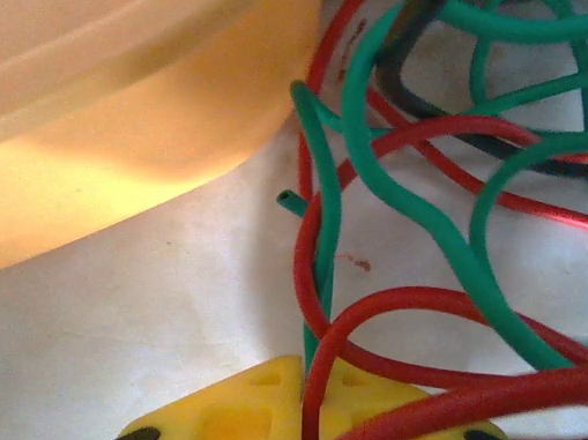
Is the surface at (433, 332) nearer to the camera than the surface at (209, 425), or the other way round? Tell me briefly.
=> The surface at (209, 425) is nearer.
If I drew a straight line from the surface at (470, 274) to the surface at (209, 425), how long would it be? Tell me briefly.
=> I'd say 0.045 m.
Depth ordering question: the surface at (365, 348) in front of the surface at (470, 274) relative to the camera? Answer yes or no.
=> no
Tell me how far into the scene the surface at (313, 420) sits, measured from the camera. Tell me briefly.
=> 0.069 m.
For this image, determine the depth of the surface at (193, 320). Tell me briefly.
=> 0.102 m or so.
